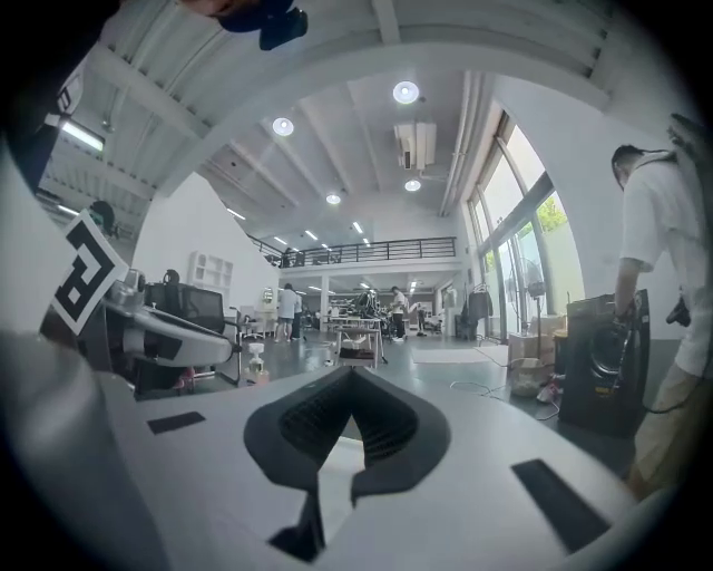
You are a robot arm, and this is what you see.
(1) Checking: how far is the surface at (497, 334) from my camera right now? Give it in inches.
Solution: 134.4 in.
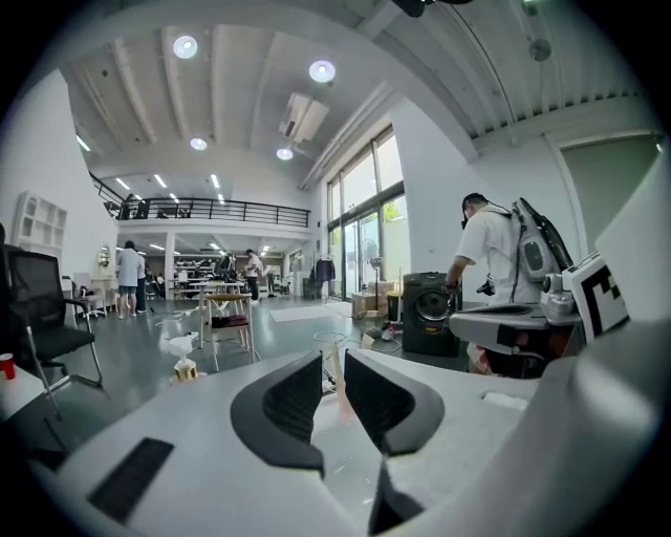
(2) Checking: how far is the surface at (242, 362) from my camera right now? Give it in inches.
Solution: 50.3 in.
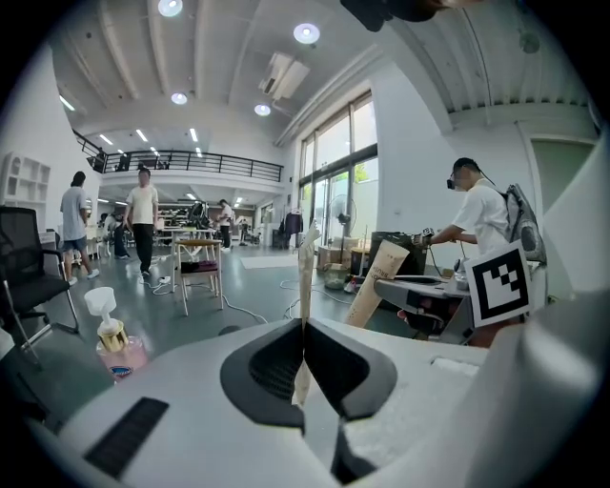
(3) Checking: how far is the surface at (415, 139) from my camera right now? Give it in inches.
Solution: 62.7 in.
